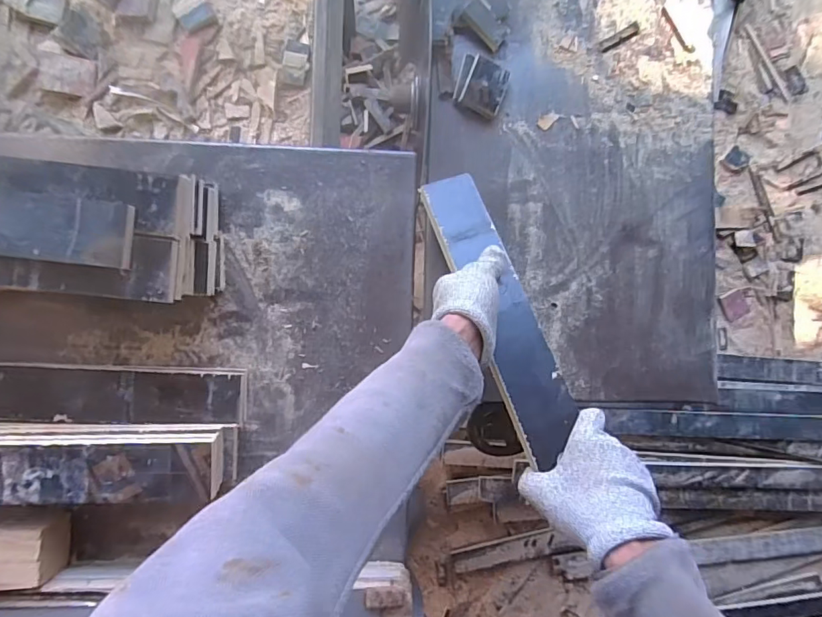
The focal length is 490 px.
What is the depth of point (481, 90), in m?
0.61
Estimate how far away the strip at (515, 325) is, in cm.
52.9
